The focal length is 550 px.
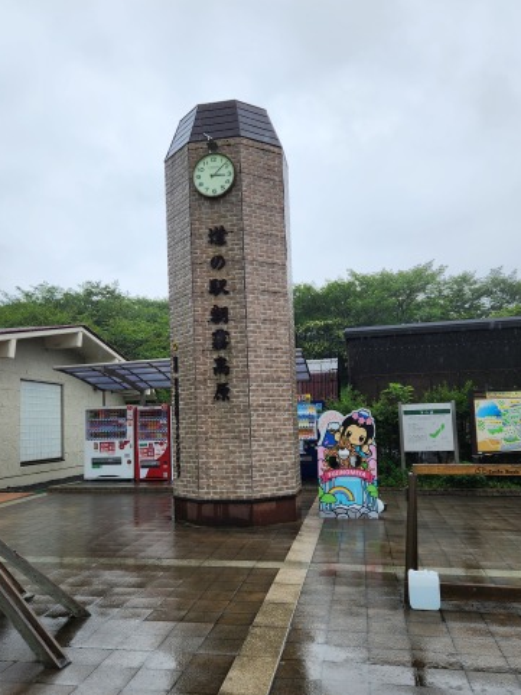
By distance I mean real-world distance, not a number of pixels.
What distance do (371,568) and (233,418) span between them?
3.69 meters

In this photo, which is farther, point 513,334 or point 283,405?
point 513,334

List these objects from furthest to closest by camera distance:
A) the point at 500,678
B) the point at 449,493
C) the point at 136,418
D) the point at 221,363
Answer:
the point at 136,418 → the point at 449,493 → the point at 221,363 → the point at 500,678

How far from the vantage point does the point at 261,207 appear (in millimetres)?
10101

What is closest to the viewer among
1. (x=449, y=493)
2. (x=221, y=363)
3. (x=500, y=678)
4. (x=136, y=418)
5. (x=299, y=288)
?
(x=500, y=678)

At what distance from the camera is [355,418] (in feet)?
33.0

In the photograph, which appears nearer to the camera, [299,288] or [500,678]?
[500,678]

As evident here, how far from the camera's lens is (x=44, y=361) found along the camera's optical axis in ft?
56.4

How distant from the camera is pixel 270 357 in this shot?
982 cm

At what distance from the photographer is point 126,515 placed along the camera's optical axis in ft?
35.5

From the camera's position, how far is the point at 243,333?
9624mm

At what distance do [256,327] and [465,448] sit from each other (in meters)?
7.30

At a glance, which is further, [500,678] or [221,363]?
[221,363]

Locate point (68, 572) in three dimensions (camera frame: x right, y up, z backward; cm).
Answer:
(-240, -281, -662)

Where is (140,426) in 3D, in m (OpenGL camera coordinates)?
(-3.32, -2.20, -15.04)

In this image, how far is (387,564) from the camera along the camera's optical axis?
683 cm

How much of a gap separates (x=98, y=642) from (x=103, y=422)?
1129 cm

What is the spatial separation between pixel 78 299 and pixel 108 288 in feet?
7.66

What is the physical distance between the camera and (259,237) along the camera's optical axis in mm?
9983

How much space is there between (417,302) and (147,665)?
1378 inches

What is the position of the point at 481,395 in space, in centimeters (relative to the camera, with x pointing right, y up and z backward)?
(513, -113, -1307)

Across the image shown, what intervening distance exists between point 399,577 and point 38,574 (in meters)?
3.94

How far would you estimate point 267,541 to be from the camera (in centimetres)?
825
